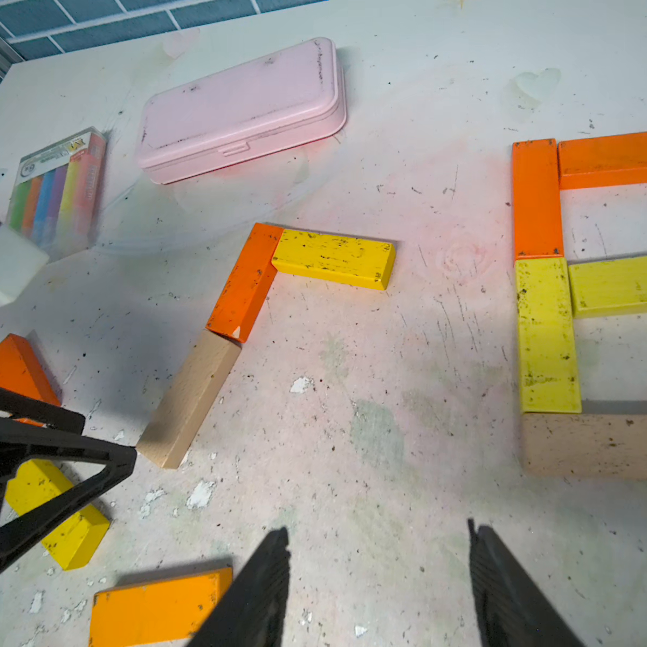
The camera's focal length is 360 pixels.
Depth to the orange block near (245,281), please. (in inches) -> From the lens, the orange block near (245,281) is about 10.9 in away.
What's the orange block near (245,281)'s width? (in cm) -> In reality, the orange block near (245,281) is 3.2 cm wide.
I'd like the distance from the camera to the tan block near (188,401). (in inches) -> Along the camera's viewing axis, the tan block near (188,401) is 10.0 in out.
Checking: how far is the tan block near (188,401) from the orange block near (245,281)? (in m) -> Taking depth into account, the tan block near (188,401) and the orange block near (245,281) are 0.090 m apart.
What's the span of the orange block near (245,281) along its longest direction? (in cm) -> The real-world length of the orange block near (245,281) comes to approximately 8.9 cm.
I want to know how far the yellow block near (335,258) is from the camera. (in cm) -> The camera is separated from the yellow block near (335,258) by 26.4 cm.
